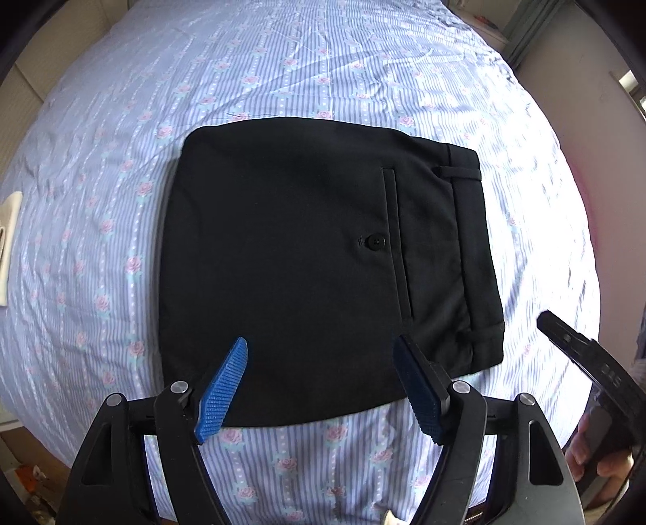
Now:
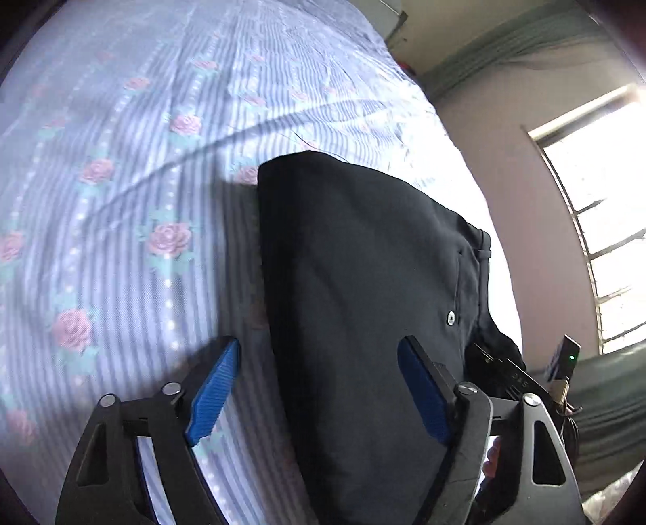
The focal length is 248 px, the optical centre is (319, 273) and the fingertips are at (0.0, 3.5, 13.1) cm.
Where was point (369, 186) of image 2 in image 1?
[237, 136]
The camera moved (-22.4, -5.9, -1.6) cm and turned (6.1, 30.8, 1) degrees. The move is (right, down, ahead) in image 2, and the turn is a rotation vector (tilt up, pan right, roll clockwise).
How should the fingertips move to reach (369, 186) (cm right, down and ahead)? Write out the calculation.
In image 1: (237, 136)
Lens distortion: too large to triangulate
Depth by eye ≈ 15.6 cm
Right of the camera ≈ 3.3 cm
Down from the camera ≈ -5.8 cm
From the fingertips = (right, down, depth) − fingertips = (3.3, -5.8, 15.6) − (0.0, 3.5, 13.1) = (3.3, -9.3, 2.5) cm
If I closed now, would that point be between the fingertips? no
